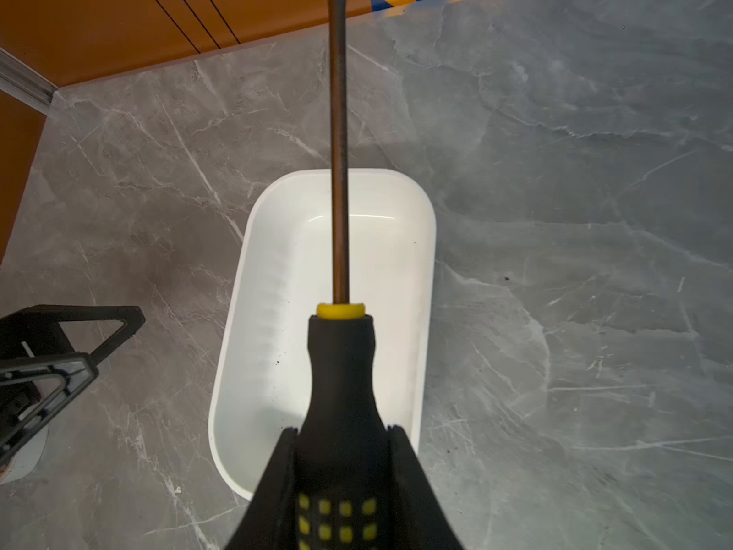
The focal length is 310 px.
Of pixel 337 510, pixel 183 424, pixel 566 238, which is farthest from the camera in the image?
pixel 183 424

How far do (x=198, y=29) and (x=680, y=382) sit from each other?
0.66 metres

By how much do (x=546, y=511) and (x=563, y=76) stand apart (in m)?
0.35

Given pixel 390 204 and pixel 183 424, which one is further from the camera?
pixel 183 424

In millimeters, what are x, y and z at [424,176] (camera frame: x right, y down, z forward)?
(58, -93, 310)

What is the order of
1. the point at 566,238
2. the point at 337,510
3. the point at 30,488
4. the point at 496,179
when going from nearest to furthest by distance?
the point at 337,510
the point at 566,238
the point at 496,179
the point at 30,488

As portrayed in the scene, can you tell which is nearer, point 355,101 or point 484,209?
point 484,209

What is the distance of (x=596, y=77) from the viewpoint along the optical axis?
287 millimetres

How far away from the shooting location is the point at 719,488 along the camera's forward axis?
0.21 meters

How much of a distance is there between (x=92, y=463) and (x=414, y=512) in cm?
45.7

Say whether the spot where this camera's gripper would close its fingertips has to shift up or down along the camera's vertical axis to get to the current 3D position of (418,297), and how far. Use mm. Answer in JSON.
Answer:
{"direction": "up", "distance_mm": 29}

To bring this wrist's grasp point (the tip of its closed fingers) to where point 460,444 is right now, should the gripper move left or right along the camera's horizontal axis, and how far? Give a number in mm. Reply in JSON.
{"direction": "right", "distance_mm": 80}

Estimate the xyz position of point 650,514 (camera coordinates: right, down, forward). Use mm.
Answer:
(192, 151, 221)

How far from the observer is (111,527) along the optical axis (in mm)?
321

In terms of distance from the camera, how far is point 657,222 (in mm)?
253

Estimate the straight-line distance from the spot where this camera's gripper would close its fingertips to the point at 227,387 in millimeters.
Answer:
199

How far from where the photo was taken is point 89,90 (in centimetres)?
50.0

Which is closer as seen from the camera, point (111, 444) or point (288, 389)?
point (288, 389)

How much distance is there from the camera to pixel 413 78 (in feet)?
1.11

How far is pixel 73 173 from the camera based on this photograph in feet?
1.53

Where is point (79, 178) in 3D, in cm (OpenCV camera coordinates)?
(-44.8, -14.0, 45.8)

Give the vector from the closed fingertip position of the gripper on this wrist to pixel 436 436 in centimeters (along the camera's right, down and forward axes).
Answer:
(6.3, 7.6, 16.5)

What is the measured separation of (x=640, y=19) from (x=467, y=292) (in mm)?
283

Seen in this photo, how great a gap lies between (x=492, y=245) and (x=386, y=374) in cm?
14.4

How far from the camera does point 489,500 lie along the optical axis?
0.24 meters

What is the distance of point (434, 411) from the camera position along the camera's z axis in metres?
0.26

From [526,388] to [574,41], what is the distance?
0.31 meters
